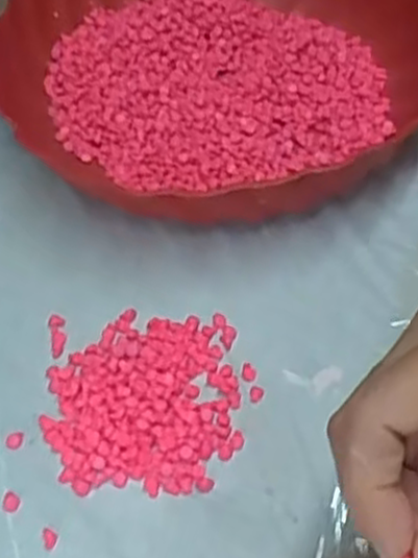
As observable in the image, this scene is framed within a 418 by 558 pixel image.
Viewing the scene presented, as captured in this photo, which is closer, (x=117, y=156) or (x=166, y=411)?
(x=166, y=411)

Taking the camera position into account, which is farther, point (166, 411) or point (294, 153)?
point (294, 153)

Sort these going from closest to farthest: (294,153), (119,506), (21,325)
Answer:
1. (119,506)
2. (21,325)
3. (294,153)

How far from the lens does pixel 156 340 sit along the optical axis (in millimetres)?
374

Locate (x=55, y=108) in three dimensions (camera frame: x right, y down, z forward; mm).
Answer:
(-88, -98, 471)

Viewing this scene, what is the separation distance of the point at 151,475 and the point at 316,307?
0.12m

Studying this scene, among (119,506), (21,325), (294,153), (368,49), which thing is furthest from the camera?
(368,49)

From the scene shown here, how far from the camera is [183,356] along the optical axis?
0.37 meters

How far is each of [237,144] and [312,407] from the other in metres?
0.16

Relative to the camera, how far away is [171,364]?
0.36 meters

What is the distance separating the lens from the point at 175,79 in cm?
48.7

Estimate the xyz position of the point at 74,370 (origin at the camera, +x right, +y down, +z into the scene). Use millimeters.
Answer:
(-61, 42, 369)

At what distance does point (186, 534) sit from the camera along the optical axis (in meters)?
0.32

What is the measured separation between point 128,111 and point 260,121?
0.246 feet

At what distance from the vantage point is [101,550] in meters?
0.32

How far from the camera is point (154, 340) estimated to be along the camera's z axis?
373 millimetres

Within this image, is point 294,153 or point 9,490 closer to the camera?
point 9,490

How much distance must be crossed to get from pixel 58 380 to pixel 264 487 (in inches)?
4.15

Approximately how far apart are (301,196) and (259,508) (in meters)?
0.15

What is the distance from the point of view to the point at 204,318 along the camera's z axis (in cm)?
38.4

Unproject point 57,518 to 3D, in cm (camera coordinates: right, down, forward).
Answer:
(-6.0, 9.6, 32.5)

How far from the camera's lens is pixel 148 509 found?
0.33 meters

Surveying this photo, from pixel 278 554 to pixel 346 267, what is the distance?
0.500 ft
